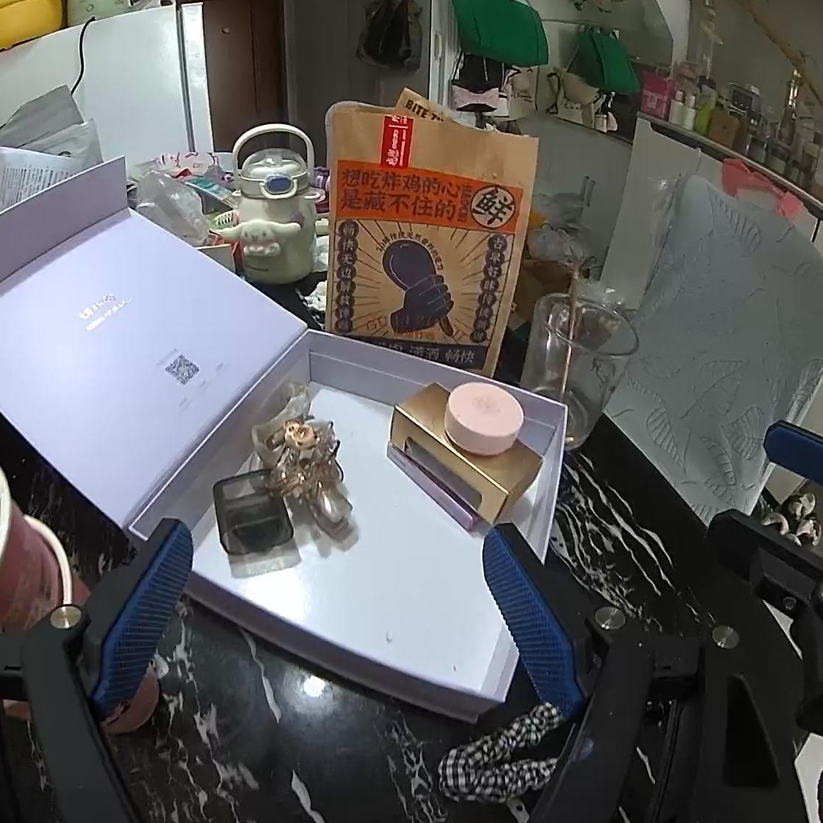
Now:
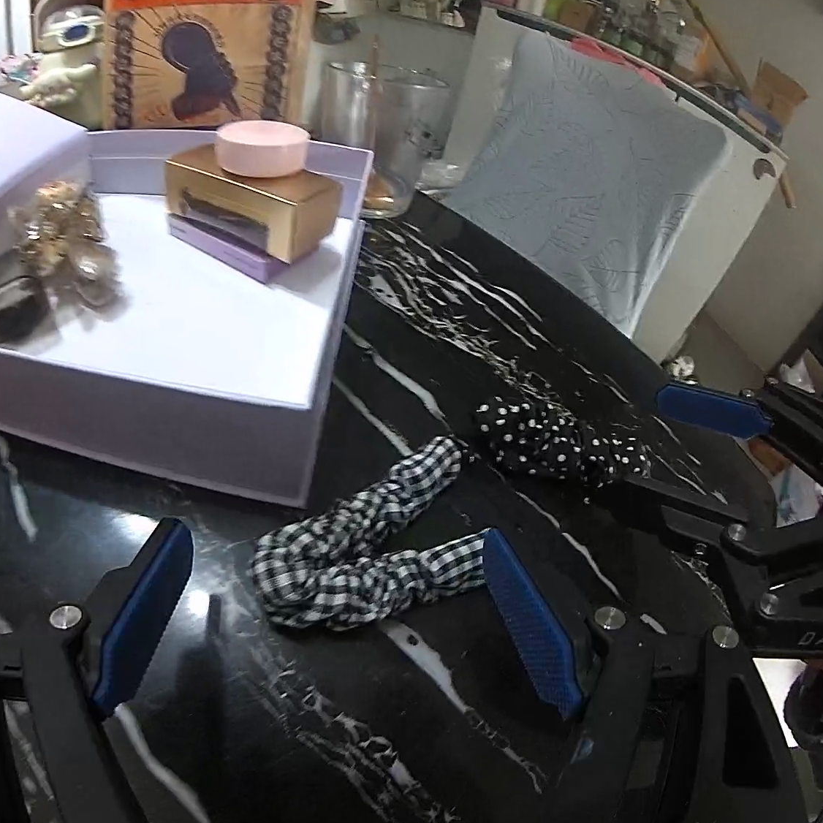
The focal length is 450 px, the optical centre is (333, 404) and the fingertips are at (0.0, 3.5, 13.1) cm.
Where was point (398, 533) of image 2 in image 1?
[531, 748]
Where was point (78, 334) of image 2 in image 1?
[315, 558]
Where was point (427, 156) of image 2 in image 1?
[611, 389]
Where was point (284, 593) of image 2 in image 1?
[460, 788]
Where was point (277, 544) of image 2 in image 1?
[460, 757]
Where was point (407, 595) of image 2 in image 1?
[526, 787]
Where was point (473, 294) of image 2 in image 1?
[624, 540]
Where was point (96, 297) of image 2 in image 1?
[331, 526]
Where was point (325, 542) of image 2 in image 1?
[488, 756]
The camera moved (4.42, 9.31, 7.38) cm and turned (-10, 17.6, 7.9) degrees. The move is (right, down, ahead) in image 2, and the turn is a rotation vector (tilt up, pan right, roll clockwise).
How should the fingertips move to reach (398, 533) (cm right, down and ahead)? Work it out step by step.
Match in image 1: (531, 748)
Lens distortion: too large to triangulate
Estimated depth ≈ 16.6 cm
Right of the camera ≈ 2.5 cm
Down from the camera ≈ 4.9 cm
Offset = (right, down, depth) - fingertips = (2.5, 4.9, 16.6) - (0.0, 3.5, 13.1) = (2.5, 1.4, 3.5) cm
Is that point where the fingertips would close? no
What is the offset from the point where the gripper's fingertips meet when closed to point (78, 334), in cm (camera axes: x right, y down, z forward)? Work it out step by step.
Match in image 1: (315, 558)
Lens distortion: too large to triangulate
Estimated depth ≈ 20.4 cm
Right of the camera ≈ -13.2 cm
Down from the camera ≈ -3.6 cm
Offset = (right, down, depth) - fingertips = (-13.2, -3.6, 20.4) - (0.0, 3.5, 13.1) = (-13.2, -7.1, 7.3) cm
Is that point where the fingertips would close? no
